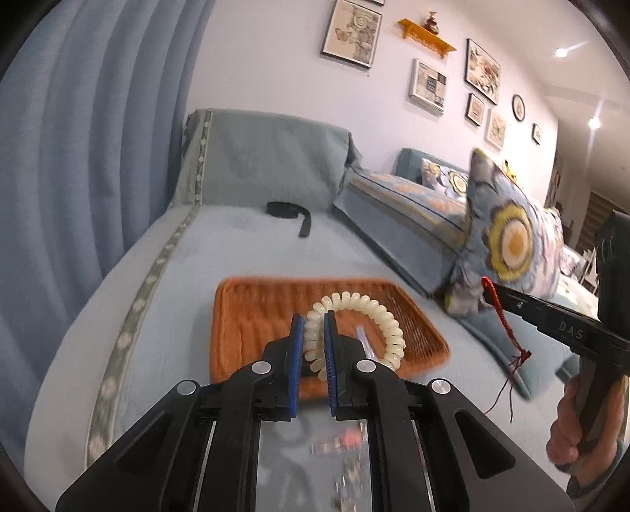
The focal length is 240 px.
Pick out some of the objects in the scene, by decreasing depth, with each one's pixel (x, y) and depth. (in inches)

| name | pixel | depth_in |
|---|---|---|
| framed picture | [496, 129] | 55.1 |
| framed picture | [475, 112] | 50.7 |
| floral throw pillow | [453, 183] | 46.7 |
| framed picture | [428, 86] | 44.8 |
| black strap | [277, 209] | 38.4 |
| floral throw pillow | [511, 240] | 15.6 |
| orange wicker basket | [249, 313] | 13.7 |

